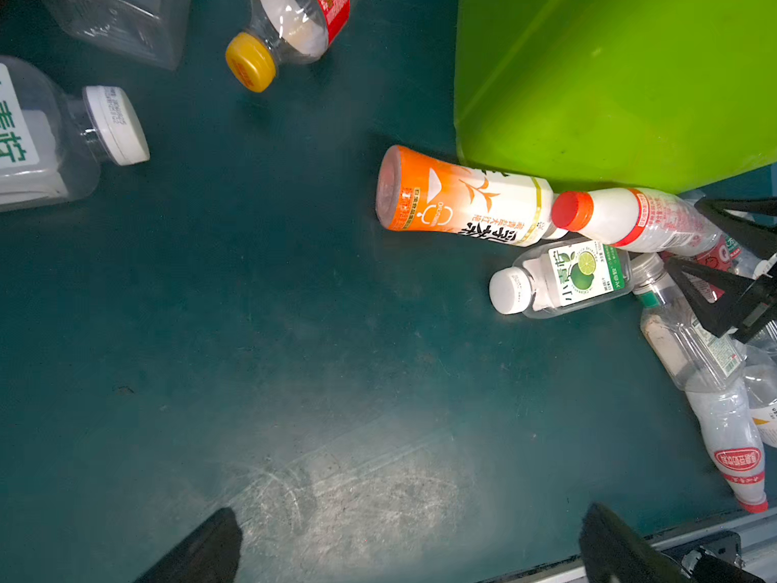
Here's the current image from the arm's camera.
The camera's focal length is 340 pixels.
Printed on a clear overhead transparency and flipped over, which side of the yellow cap at pixel 248,55 would the lime bottle at pixel 20,143 show up on, right or left? Answer: right
If someone slid the lime bottle at pixel 20,143 farther out on the gripper's same side, would it move left or right as seen by the camera? Answer: left
Suppose the image is cut down the middle and the two halves trade places. Would the yellow cap at pixel 248,55 then sit in the left-hand half? Answer: no
Once the picture is rotated 180 degrees, which would have the smaller top-origin y pixel value, the yellow cap at pixel 248,55 or the lime bottle at pixel 20,143? Answer: the lime bottle
